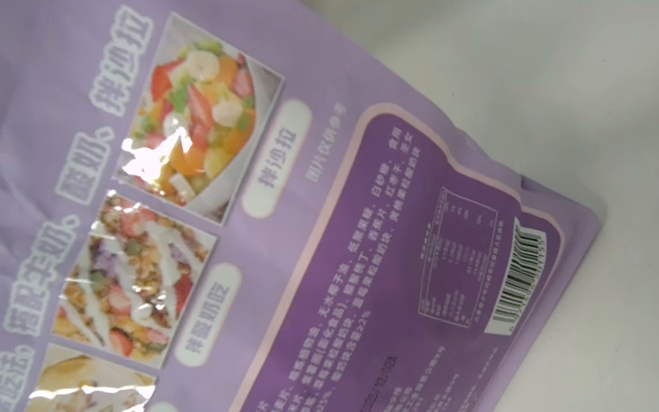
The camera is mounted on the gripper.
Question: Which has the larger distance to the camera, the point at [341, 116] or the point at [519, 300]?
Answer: the point at [519, 300]

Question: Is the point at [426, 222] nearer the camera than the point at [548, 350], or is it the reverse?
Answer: the point at [426, 222]

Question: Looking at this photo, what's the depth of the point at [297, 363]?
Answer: 13.4 cm

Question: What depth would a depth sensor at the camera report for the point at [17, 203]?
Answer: 12.0 cm

